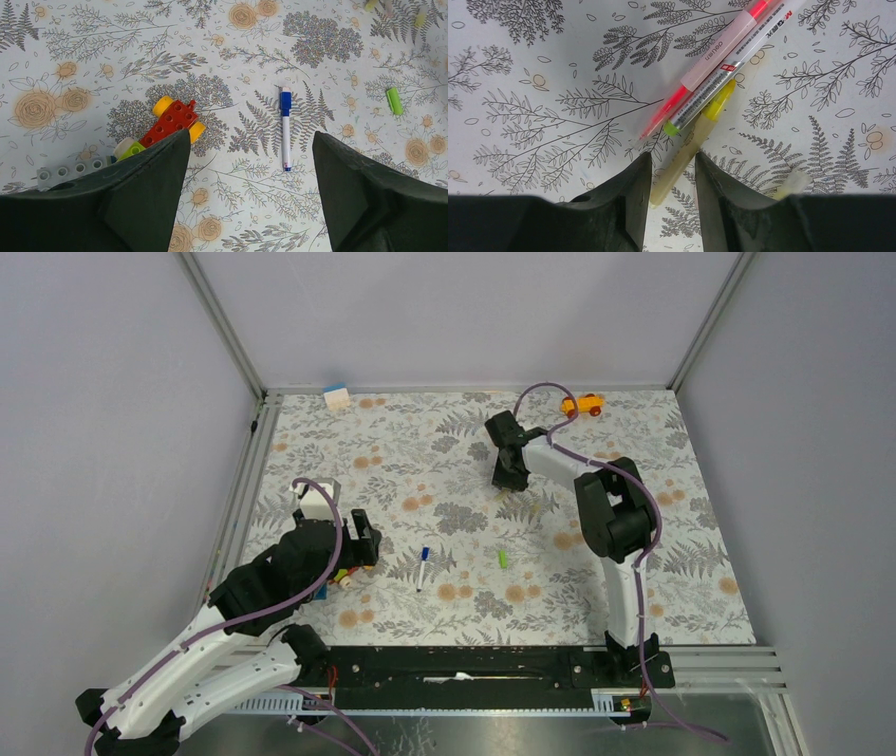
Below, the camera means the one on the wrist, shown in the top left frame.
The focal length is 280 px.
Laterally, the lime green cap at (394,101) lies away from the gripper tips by 8.3 inches to the right.
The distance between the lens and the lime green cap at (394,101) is 16.2 inches.
